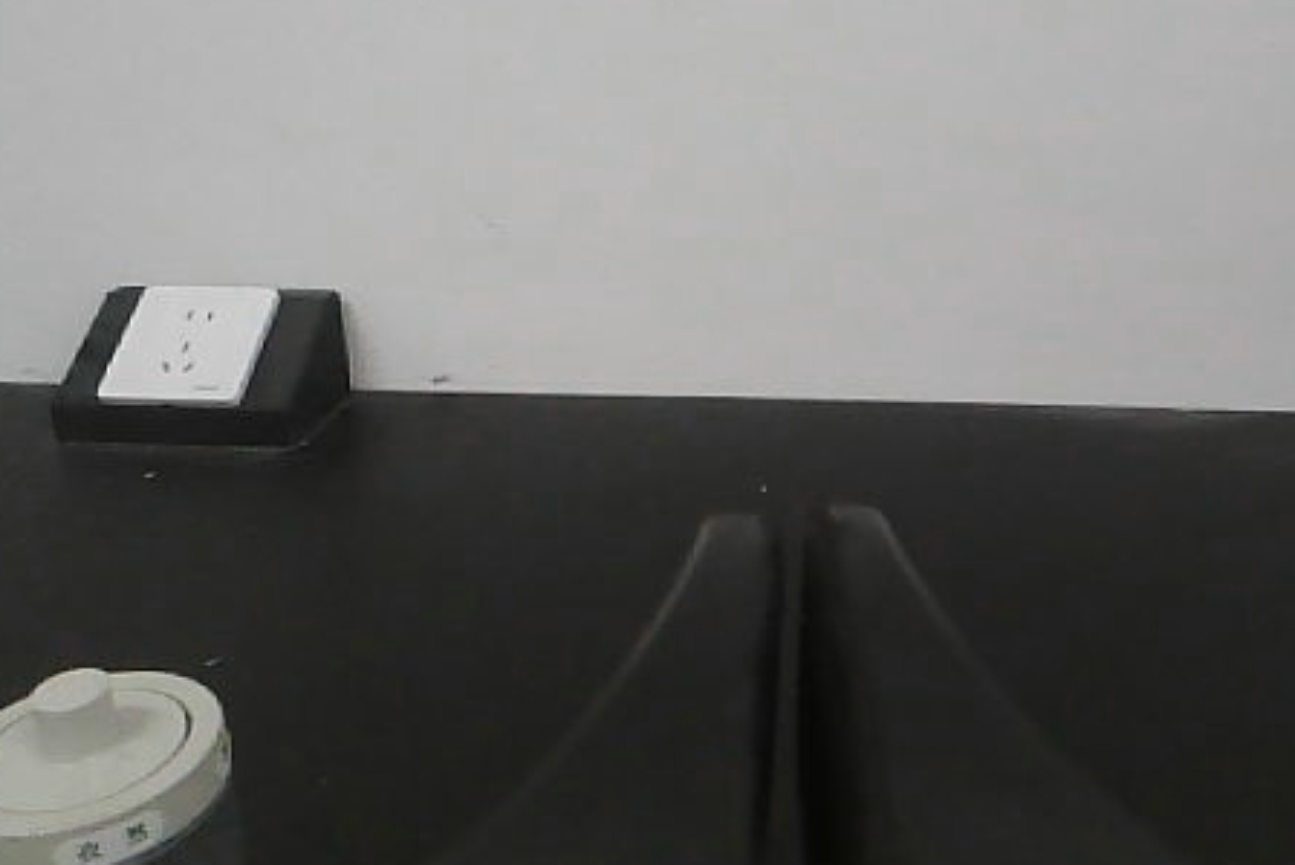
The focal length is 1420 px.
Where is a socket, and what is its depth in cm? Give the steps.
Position in the image: (189, 348)
Opposite edges: (117, 347), (261, 347)
Size in pixels = 261 - 117 = 144 px
Physical size ≈ 8.8 cm
Distance from the camera = focal length × physical size / size in pixels = 1420 × 8.8 / 144 = 86.8 cm
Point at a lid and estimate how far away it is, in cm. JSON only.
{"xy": [91, 770], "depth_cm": 42.0}
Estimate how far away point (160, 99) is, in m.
0.874
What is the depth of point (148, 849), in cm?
41.4
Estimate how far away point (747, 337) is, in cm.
90.1
